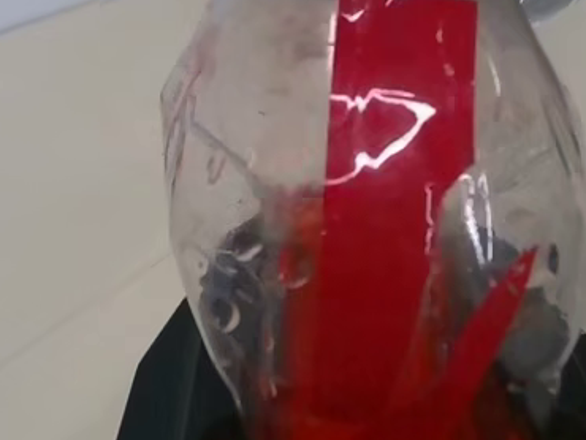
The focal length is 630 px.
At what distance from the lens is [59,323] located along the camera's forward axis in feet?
0.89

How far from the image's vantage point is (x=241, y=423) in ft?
0.21

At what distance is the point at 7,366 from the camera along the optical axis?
25.4cm

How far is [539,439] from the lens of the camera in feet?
0.22

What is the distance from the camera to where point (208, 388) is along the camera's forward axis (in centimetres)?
6.5

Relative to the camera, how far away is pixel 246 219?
0.07m

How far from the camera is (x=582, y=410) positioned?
6.6 cm

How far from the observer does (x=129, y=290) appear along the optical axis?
28.4 cm
